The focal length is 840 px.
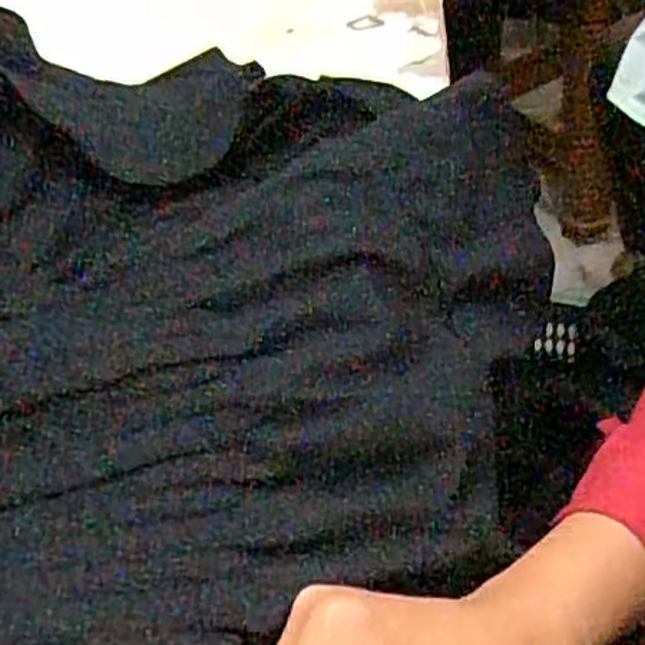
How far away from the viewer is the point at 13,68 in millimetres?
539

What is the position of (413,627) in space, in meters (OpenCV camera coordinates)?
(0.027, 0.087, 0.249)

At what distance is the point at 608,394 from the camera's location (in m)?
1.023

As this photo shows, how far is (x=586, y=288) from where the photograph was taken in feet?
5.023

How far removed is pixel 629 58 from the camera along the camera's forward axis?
35.33 inches

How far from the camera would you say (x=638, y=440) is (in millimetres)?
372

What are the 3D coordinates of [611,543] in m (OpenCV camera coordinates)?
(0.105, 0.080, 0.304)

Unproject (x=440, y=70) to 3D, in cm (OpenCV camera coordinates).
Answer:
(8.8, -18.8, 60.8)

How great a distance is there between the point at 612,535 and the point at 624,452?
0.071 m

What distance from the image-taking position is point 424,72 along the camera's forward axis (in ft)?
1.989

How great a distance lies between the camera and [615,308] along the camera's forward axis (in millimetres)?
1012

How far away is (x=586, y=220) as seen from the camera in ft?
4.783

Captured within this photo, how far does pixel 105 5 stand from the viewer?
1204 millimetres
